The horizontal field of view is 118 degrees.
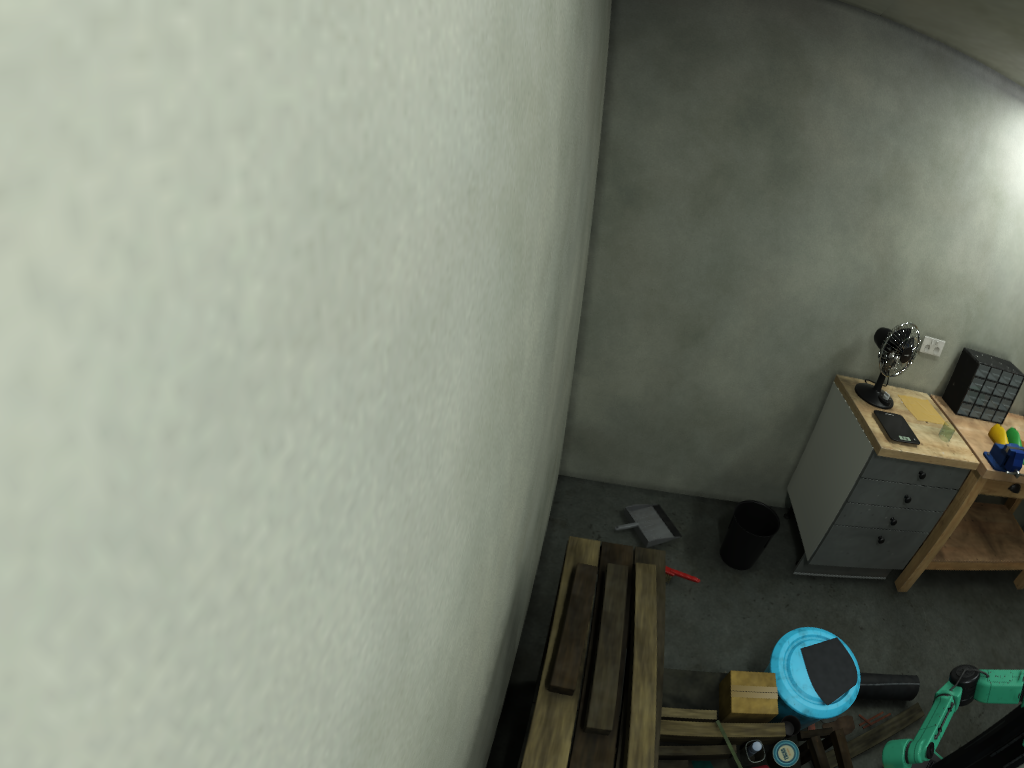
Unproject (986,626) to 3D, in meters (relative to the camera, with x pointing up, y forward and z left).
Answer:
(-1.314, 1.572, -2.570)

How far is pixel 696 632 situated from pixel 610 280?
155.3cm

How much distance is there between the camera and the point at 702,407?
2.273m

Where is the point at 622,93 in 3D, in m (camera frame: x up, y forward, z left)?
(1.121, 1.661, -0.426)

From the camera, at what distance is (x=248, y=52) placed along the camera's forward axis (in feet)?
0.290

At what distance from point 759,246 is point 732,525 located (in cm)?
124.3

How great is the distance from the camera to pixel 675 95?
161.7 cm

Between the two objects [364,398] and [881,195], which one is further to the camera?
[881,195]

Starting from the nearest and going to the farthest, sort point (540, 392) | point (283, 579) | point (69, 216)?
point (69, 216)
point (283, 579)
point (540, 392)

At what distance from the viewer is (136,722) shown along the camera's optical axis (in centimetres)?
7.6

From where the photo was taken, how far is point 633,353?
7.267 ft

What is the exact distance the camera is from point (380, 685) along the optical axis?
0.829 ft

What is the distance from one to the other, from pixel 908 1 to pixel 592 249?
166.4 centimetres

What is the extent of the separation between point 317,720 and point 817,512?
2.390 meters

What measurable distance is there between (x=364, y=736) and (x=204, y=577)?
0.199m

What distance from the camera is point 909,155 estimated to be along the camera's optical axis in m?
1.448

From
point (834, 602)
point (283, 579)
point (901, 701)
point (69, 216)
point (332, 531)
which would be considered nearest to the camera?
point (69, 216)

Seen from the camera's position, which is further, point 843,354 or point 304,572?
point 843,354

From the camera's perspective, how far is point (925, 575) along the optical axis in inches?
76.61

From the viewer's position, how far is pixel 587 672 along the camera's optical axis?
0.873 metres

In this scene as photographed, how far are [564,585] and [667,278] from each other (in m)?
1.412

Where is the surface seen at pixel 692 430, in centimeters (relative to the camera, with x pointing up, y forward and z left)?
(-23.1, 234.8, -89.5)
